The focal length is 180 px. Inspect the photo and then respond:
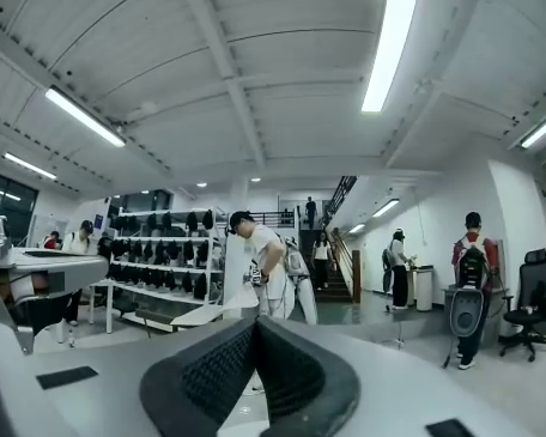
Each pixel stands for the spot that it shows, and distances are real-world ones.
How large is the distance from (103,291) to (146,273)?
65.85 inches

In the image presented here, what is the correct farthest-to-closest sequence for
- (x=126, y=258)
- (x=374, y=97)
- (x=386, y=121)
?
(x=126, y=258) > (x=386, y=121) > (x=374, y=97)

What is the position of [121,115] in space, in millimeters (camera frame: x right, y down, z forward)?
(-1968, -1402, 1754)

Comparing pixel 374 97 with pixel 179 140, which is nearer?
pixel 374 97

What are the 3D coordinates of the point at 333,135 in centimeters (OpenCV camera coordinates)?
(87.7, -118.4, 244.8)

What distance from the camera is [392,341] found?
2.024 metres

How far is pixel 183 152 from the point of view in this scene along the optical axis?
107.00 inches

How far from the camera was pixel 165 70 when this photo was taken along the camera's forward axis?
4.449ft

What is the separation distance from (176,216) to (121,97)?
1.777 meters

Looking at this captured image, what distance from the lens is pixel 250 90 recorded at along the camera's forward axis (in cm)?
174.2

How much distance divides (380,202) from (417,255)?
1547 mm

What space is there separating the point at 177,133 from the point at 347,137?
245.3cm

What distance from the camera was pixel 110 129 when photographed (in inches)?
60.09

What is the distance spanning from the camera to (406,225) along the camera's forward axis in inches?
151.40

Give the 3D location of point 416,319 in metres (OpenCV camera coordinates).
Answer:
(2.202, 1.486, 2.162)

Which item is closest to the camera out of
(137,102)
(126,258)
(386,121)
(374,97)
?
(374,97)

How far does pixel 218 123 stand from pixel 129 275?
8.815ft

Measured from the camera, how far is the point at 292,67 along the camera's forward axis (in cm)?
148.4

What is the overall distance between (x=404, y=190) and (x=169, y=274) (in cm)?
498.0

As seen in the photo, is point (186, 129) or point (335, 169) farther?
point (335, 169)

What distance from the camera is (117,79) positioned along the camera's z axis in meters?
1.283

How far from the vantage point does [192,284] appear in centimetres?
223.5
